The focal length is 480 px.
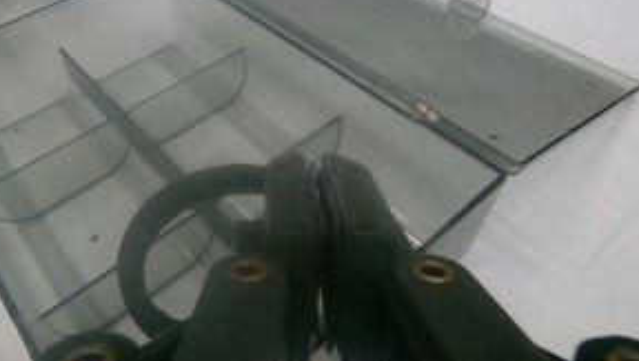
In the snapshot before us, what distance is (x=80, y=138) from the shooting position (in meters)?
0.171

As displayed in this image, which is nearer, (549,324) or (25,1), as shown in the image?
(549,324)

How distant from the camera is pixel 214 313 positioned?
0.206ft

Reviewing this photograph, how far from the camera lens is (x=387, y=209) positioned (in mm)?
86

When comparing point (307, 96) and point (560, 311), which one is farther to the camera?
point (307, 96)

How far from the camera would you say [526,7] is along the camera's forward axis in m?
0.268

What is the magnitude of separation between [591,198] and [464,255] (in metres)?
0.057

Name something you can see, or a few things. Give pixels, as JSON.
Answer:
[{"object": "black ring", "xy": [158, 238]}]

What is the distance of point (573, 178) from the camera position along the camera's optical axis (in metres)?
0.193

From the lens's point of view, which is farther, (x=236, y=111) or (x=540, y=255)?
(x=236, y=111)

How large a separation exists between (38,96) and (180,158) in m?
0.085

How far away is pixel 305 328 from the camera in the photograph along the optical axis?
7.6cm

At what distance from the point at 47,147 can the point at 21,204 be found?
0.037m

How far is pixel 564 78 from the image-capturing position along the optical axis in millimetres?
231

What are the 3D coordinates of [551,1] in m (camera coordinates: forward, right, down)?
(0.272, 0.124, -0.097)

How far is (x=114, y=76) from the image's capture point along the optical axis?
0.227 metres

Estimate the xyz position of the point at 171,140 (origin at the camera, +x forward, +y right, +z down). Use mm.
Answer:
(202, -63, -17)
